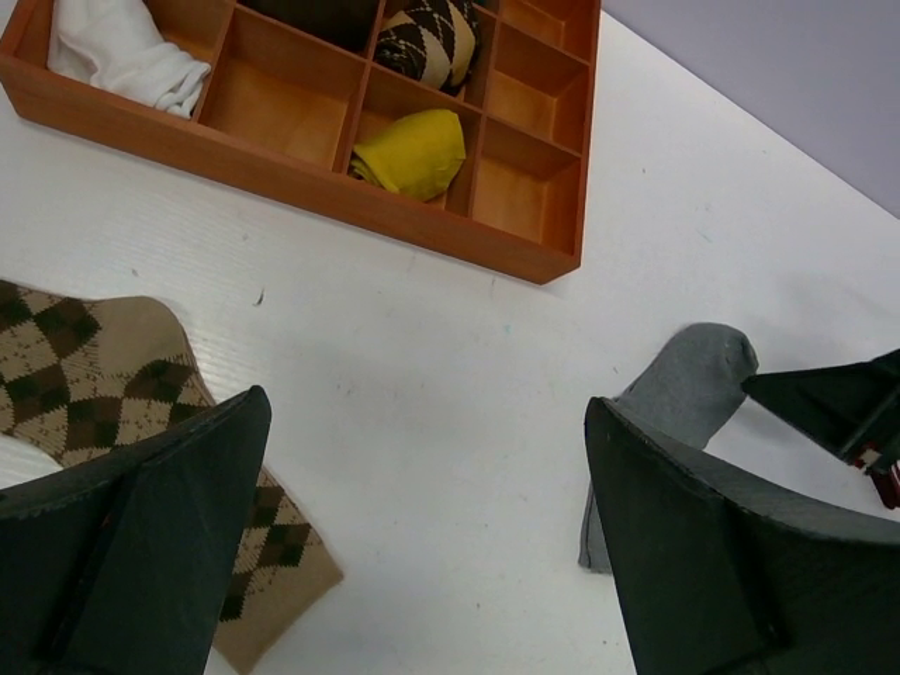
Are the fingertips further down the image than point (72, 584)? No
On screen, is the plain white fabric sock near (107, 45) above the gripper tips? Yes
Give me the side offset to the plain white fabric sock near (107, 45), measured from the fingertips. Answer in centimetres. Left: 17.7 centimetres
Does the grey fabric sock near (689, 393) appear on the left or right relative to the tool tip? Right
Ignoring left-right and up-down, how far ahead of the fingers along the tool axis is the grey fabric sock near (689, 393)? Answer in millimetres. Approx. 188 millimetres
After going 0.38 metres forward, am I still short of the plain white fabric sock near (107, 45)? No
